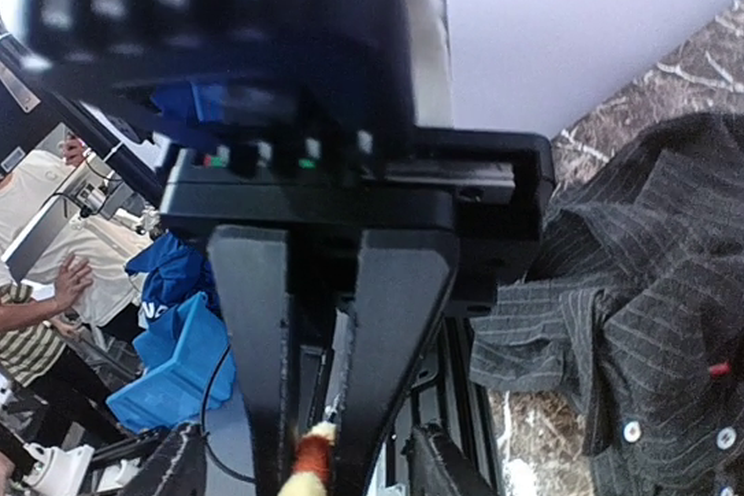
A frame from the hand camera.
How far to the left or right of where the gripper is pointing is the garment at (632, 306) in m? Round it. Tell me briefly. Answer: Something like 0.18 metres right.
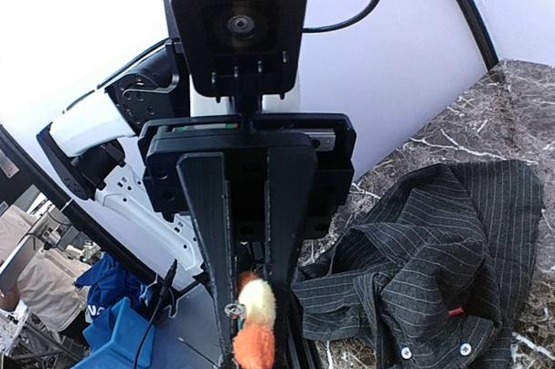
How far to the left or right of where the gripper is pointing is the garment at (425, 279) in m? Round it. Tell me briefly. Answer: Something like 0.14 metres right.
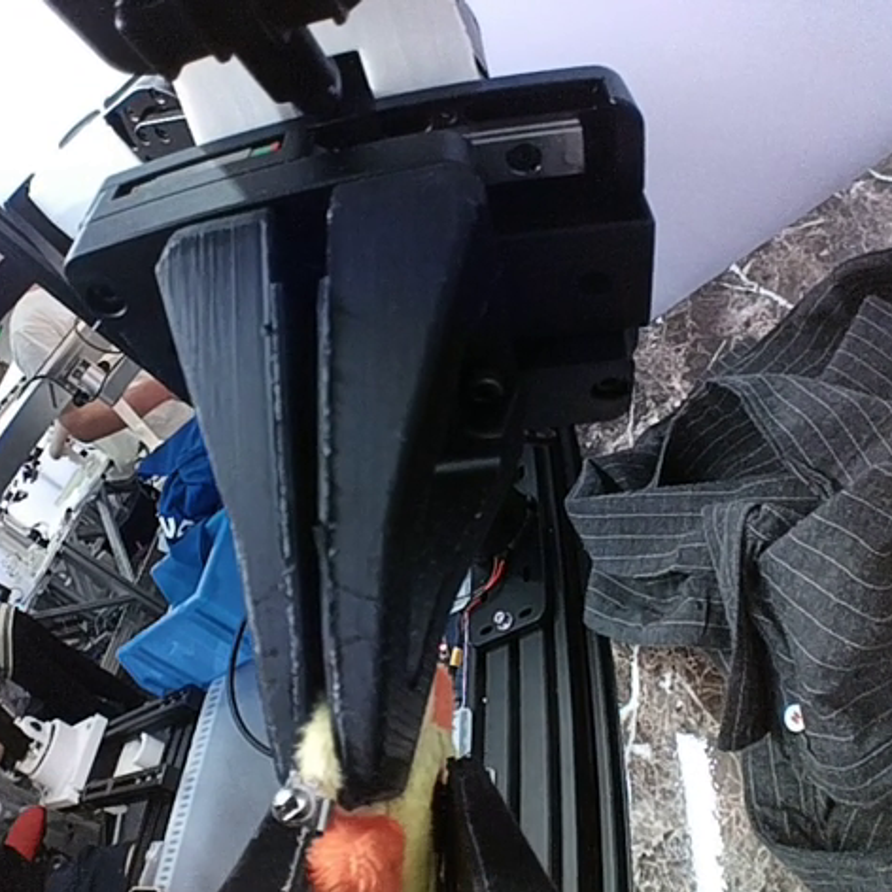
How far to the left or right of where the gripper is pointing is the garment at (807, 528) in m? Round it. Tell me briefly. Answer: Something like 0.15 metres right.
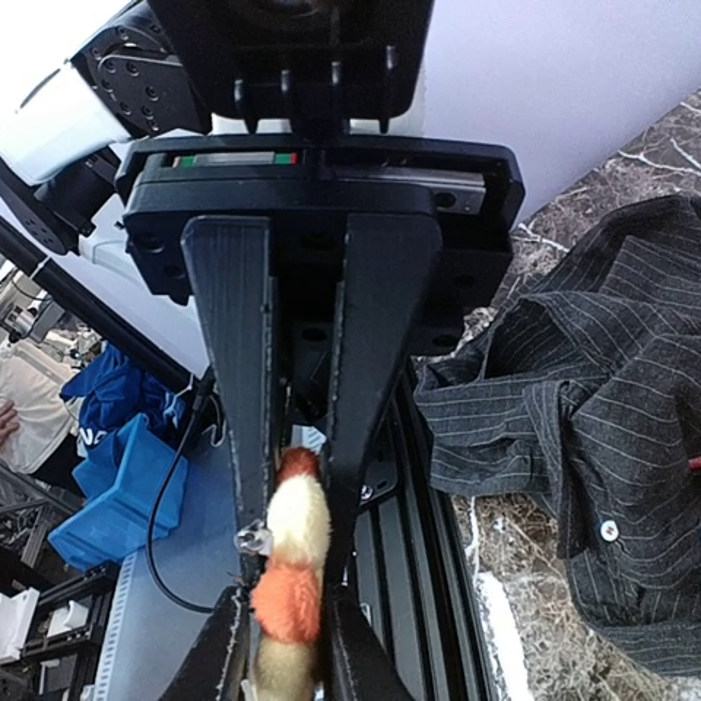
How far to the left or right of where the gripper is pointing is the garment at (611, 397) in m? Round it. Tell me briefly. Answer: Something like 0.16 metres right.
